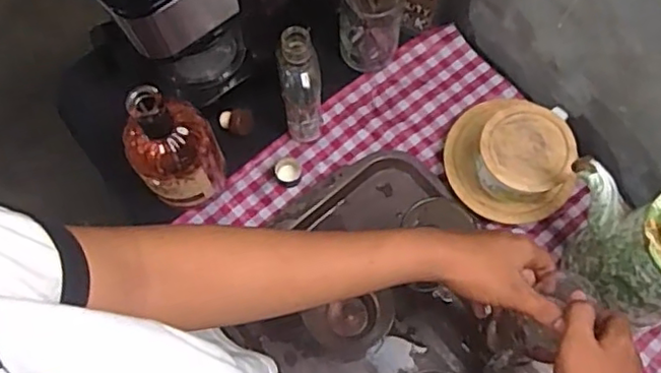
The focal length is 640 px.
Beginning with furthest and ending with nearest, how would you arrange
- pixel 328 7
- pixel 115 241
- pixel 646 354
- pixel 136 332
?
pixel 328 7
pixel 646 354
pixel 115 241
pixel 136 332

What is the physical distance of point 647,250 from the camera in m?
0.58

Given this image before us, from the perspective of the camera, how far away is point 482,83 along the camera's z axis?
33.10 inches

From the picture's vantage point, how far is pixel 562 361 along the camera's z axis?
1.630 ft

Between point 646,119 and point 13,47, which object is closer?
point 646,119

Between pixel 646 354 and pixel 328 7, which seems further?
pixel 328 7

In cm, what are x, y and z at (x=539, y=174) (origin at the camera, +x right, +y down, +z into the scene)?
(22.5, -1.3, 68.9)

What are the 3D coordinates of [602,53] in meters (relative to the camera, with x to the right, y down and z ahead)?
(0.293, -0.143, 0.690)

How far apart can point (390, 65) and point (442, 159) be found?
148 mm

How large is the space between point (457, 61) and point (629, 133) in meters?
0.24

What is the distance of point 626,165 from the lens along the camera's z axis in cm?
77.5

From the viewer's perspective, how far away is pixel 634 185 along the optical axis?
2.540ft

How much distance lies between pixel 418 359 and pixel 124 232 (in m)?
0.43

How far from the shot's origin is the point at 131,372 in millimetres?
326

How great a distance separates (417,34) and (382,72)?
70 mm

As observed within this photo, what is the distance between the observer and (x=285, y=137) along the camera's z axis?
0.81m

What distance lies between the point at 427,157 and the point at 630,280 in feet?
0.92

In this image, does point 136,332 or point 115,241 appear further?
point 115,241

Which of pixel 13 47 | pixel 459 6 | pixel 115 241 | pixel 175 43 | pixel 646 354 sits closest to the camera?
pixel 115 241

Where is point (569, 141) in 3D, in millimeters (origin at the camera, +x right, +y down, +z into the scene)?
(262, -49, 704)

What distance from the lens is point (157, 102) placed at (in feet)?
2.01

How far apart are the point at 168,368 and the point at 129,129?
0.36 m

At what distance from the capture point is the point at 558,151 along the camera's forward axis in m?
0.70
